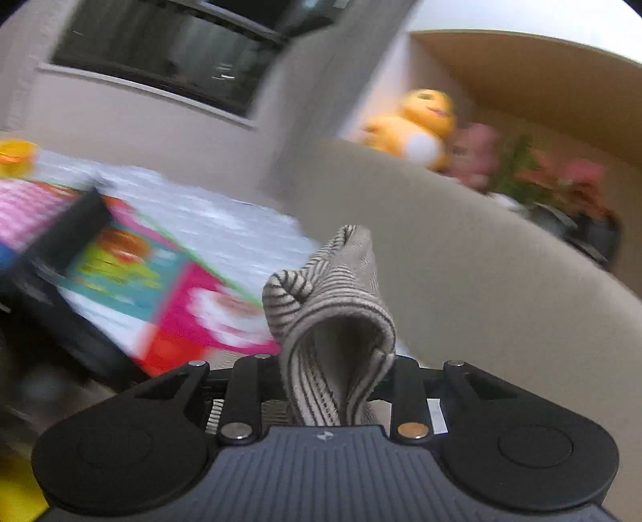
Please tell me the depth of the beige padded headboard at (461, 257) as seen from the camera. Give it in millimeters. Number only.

518

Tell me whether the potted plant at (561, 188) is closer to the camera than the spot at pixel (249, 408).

No

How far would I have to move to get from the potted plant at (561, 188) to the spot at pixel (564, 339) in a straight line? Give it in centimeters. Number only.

37.8

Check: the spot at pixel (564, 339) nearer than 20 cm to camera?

No

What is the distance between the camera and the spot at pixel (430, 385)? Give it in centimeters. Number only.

8.5

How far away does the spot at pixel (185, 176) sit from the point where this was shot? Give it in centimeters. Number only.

157.9

